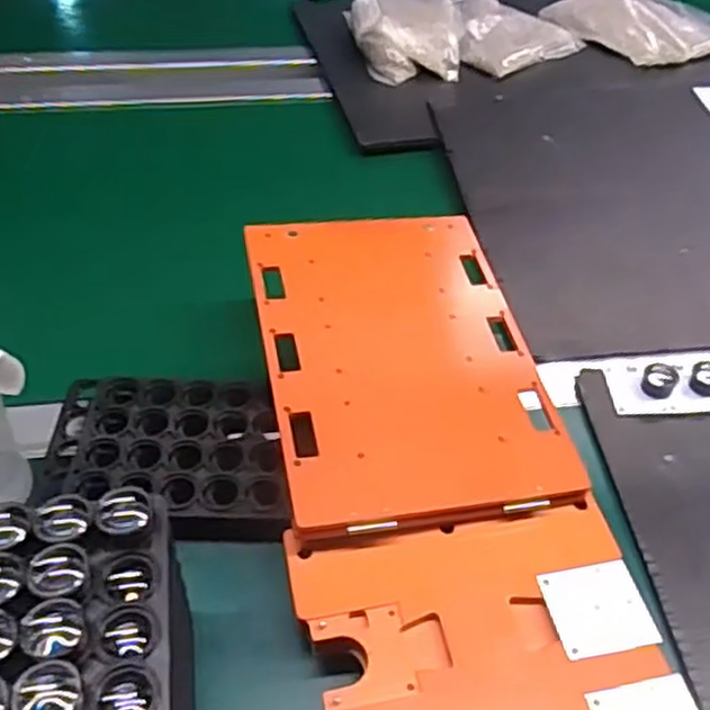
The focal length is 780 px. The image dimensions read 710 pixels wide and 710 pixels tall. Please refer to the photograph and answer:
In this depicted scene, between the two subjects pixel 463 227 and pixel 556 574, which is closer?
pixel 556 574

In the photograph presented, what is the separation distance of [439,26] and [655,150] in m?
0.269

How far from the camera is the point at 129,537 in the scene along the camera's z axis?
12.86 inches

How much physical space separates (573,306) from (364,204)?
12.15 inches

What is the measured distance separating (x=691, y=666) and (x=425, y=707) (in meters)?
0.146

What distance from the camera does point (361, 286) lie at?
50.4cm

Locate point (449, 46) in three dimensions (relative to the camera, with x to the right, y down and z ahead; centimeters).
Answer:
(10.0, -32.6, 82.4)

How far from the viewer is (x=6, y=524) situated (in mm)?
316

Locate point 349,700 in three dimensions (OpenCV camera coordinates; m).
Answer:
(-0.002, 0.154, 0.352)

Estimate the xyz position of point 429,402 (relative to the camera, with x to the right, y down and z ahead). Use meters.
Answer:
(0.043, 0.027, 0.452)

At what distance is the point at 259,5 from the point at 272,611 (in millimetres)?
1135

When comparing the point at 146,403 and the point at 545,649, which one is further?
the point at 146,403

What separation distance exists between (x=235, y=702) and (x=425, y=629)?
10.1 centimetres

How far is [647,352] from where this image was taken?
55.1 centimetres

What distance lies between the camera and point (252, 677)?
398 mm

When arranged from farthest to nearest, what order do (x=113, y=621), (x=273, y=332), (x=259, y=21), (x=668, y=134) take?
(x=259, y=21) > (x=668, y=134) > (x=273, y=332) > (x=113, y=621)

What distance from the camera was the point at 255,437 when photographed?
463 mm

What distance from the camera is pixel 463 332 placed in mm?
487

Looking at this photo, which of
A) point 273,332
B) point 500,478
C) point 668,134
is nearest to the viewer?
point 500,478

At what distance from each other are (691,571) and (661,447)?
0.286ft

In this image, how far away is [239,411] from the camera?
1.565ft

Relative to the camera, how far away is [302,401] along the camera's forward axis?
0.439 metres

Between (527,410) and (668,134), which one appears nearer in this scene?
(527,410)
